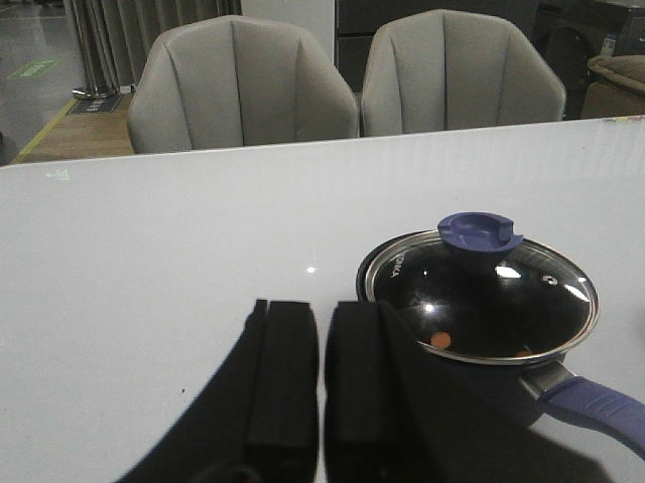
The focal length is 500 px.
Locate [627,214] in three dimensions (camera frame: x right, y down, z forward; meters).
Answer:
(0.401, -0.008, 0.662)

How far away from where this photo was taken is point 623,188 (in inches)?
28.64

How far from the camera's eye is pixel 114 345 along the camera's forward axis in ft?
1.520

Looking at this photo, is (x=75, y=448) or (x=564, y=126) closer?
(x=75, y=448)

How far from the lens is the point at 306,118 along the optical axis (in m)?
1.084

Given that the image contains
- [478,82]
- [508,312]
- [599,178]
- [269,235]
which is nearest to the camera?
[508,312]

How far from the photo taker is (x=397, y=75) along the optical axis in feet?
3.700

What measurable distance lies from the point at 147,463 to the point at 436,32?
1225 mm

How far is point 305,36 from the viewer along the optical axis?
109.0 cm

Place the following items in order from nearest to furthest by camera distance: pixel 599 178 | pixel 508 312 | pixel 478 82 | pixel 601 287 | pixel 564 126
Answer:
pixel 508 312 → pixel 601 287 → pixel 599 178 → pixel 564 126 → pixel 478 82

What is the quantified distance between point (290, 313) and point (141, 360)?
0.387 metres

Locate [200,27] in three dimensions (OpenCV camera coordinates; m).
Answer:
(-0.256, -0.404, 1.042)

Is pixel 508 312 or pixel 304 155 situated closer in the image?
pixel 508 312

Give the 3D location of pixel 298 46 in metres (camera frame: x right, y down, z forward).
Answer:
(-0.052, -0.376, 1.072)

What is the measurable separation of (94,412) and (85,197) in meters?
0.398

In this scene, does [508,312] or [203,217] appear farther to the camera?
[203,217]

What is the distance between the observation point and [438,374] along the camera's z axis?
8.7cm

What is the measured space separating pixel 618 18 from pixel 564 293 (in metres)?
1.778

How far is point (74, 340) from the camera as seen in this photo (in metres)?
0.470

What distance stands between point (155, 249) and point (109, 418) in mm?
241

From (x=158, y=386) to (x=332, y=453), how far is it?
0.380 metres

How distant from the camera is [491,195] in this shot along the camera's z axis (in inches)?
28.06

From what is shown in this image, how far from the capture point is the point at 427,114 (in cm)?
118.3
